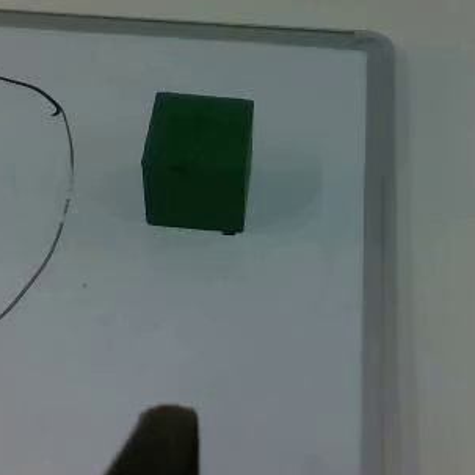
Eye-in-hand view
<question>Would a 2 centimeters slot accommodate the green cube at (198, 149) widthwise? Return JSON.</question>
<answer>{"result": false}</answer>
